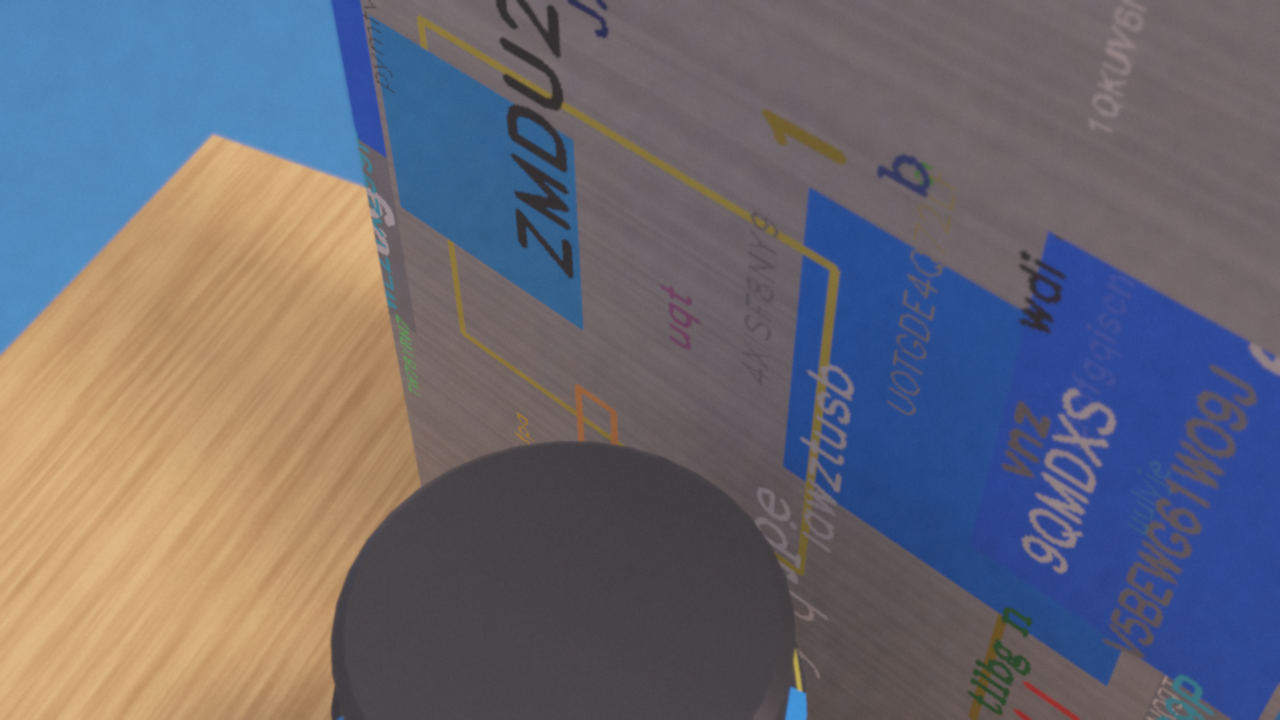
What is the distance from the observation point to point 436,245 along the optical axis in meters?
0.301

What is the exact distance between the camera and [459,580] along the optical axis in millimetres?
220

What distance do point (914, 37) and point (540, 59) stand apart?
0.072 metres

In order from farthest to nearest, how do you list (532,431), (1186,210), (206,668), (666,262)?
(206,668) > (532,431) > (666,262) > (1186,210)

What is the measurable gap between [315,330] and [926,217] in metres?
0.270

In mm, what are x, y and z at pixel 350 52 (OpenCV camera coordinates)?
(-49, -52, 281)

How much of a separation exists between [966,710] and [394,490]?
18.3 centimetres

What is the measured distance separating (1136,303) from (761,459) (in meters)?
0.089

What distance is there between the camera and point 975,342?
0.212 m

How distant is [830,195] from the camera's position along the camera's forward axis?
21.5 cm

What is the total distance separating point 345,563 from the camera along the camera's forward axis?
1.302 feet

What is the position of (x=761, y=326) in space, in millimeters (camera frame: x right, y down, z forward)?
(18, -5, 244)

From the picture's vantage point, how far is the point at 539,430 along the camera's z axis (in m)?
0.318

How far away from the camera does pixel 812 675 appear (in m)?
0.299

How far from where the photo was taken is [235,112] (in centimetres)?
183.1

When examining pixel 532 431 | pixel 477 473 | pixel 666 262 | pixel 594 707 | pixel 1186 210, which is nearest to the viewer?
pixel 1186 210

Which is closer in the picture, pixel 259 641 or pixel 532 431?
pixel 532 431

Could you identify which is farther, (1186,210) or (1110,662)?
(1110,662)

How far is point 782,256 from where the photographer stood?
23.0cm

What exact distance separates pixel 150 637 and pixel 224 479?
46 mm

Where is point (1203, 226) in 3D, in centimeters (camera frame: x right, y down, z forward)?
(5.9, -1.4, 17.5)

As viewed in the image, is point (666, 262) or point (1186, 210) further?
point (666, 262)

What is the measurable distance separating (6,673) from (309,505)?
78 millimetres
